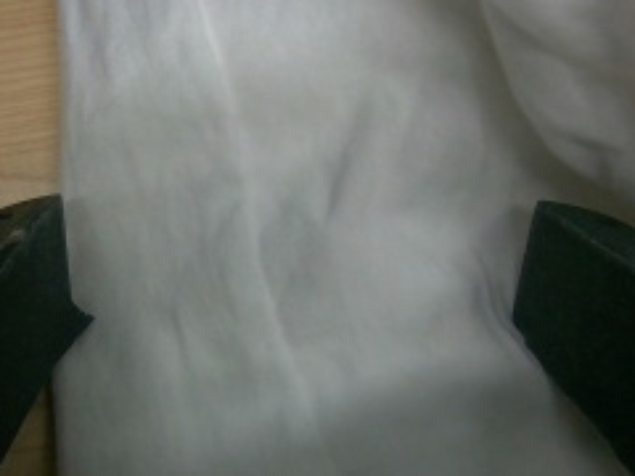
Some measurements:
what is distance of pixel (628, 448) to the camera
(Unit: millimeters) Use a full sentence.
The range from the camera to pixel (628, 448) is 81 millimeters.
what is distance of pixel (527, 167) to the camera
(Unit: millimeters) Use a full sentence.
The range from the camera to pixel (527, 167) is 106 millimeters.
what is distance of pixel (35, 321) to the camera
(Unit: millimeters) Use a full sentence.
The range from the camera to pixel (35, 321) is 78 millimeters.
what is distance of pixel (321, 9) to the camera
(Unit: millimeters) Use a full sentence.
The range from the camera to pixel (321, 9) is 130 millimeters.
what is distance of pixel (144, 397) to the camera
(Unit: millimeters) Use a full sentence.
The range from the camera to pixel (144, 397) is 85 millimeters.
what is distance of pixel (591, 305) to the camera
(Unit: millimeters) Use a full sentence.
The range from the camera to pixel (591, 305) is 85 millimeters.
